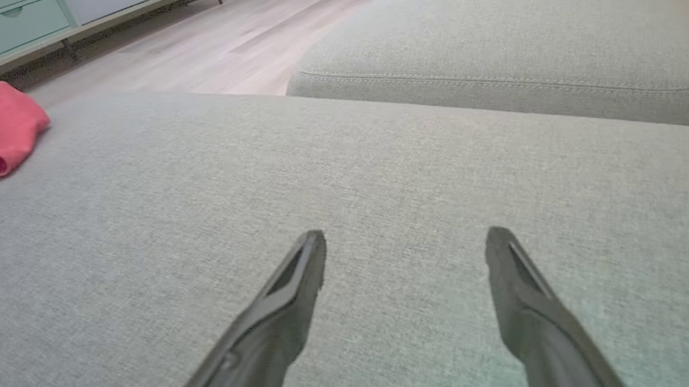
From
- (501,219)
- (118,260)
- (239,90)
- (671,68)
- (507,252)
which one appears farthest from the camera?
(239,90)

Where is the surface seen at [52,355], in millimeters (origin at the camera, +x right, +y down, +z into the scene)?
(-127, 71, 185)

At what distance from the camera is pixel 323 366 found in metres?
0.15

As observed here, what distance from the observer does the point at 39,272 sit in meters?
0.23

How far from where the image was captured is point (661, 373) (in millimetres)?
115

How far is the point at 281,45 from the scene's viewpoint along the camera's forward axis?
6.012ft

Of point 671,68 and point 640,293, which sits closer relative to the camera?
point 640,293

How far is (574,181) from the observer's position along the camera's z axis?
0.20m

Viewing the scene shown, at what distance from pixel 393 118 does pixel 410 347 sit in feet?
0.67

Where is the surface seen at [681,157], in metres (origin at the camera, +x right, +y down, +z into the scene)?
(0.196, -0.022, 0.206)

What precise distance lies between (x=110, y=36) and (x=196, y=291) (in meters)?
2.91

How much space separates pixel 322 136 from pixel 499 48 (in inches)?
11.02

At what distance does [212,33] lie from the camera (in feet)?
7.23

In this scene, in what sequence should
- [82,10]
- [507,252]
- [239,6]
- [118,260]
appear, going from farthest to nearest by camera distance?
[239,6] → [82,10] → [118,260] → [507,252]

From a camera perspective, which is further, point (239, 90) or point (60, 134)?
point (239, 90)

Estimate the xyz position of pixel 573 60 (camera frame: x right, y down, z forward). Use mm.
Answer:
(249, -146, 408)

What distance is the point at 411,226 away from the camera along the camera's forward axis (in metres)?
0.20

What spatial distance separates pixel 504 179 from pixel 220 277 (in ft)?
0.52

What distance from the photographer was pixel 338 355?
14.9 centimetres

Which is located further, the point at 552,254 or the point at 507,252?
the point at 552,254

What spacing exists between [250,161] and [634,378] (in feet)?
0.81

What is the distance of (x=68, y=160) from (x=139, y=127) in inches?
2.44

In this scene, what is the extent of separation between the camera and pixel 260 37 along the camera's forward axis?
198.5cm
